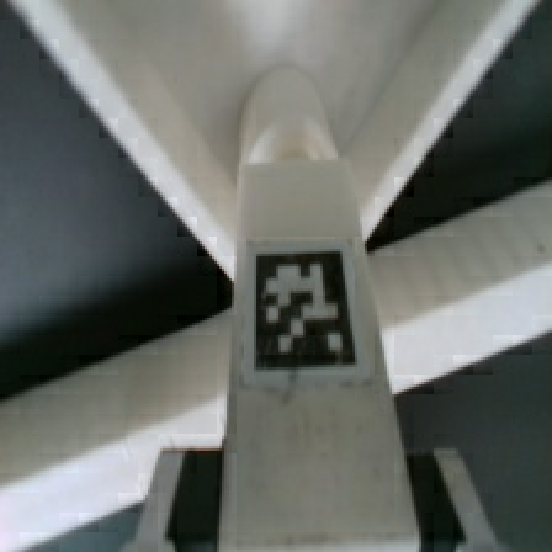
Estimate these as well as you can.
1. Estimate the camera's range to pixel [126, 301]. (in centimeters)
about 16.4 centimeters
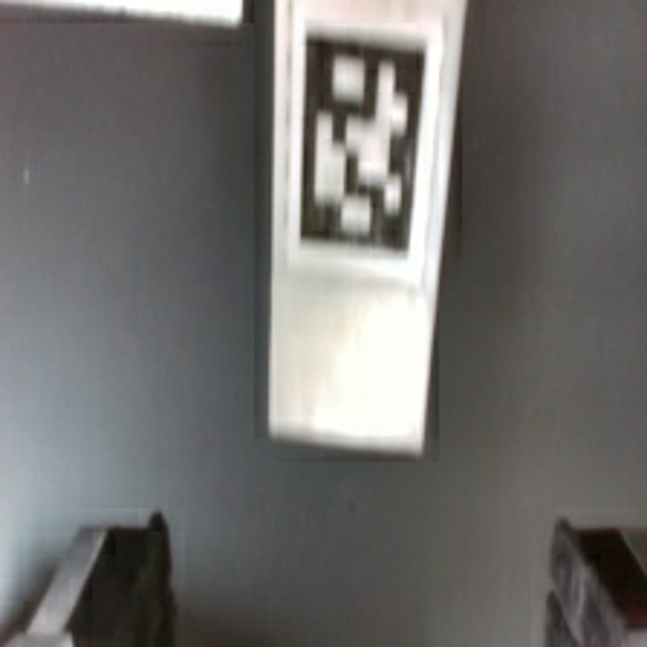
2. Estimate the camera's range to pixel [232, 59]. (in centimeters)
about 10.3 centimeters
